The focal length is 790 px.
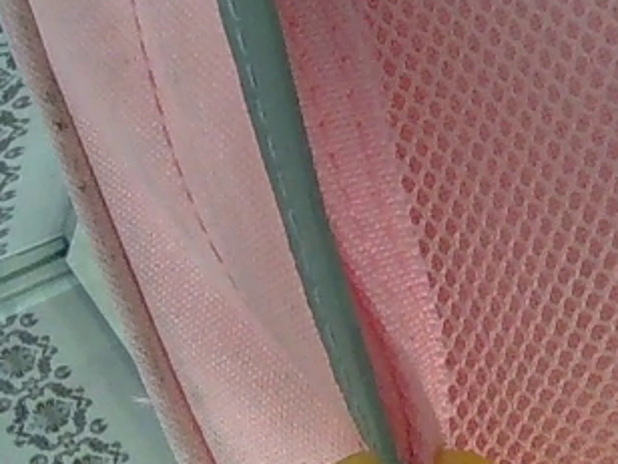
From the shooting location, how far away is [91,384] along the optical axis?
75.4 cm

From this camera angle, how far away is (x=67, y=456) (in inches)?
28.22

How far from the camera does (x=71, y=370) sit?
0.754m

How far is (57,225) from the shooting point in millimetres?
755

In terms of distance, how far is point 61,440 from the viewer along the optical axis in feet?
2.367
